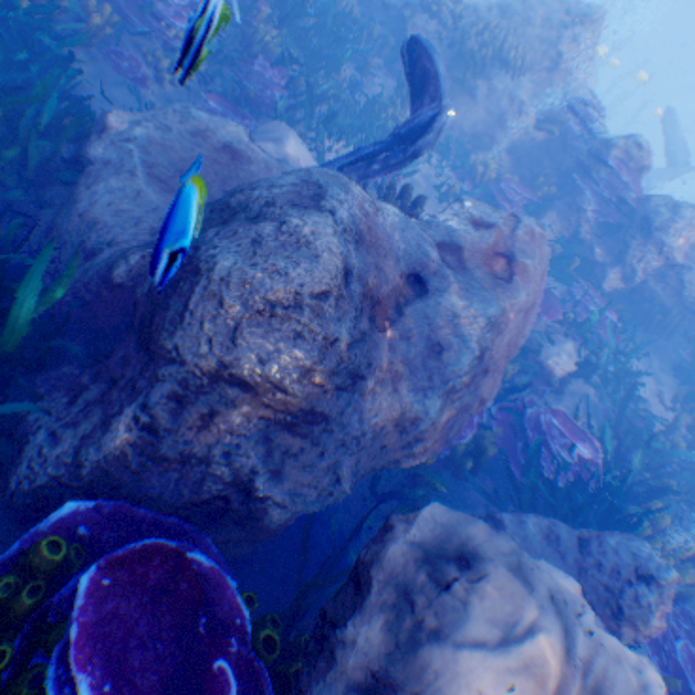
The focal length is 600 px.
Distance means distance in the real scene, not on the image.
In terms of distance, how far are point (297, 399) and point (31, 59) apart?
19.4ft

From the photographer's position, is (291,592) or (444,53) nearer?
(291,592)

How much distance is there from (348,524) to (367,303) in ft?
7.91

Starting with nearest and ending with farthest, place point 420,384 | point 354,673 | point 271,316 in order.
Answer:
point 354,673, point 271,316, point 420,384

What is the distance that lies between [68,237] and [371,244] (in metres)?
2.94

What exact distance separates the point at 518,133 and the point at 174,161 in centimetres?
836

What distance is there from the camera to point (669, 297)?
38.3 feet

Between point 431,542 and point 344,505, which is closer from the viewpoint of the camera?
point 431,542

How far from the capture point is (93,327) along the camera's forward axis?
17.0 feet

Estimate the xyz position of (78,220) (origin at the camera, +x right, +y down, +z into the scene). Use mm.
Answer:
(-2613, -1261, 5767)

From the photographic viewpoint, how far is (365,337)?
5000 millimetres

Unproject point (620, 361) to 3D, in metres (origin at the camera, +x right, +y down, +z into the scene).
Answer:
(4.94, 0.19, 11.05)

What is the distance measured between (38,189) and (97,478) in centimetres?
382

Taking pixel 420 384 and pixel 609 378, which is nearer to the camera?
pixel 420 384

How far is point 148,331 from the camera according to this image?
14.2 ft

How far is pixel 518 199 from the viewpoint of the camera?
11.7m

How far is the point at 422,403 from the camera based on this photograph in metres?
5.59

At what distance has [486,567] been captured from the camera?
3.64 meters

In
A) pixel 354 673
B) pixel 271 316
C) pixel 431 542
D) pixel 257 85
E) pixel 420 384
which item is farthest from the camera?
pixel 257 85

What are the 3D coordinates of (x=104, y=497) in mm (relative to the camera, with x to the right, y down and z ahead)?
(-1626, 972, 4251)

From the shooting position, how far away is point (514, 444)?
8589 millimetres

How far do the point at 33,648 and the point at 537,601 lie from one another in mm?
2694

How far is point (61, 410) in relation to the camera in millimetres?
4289
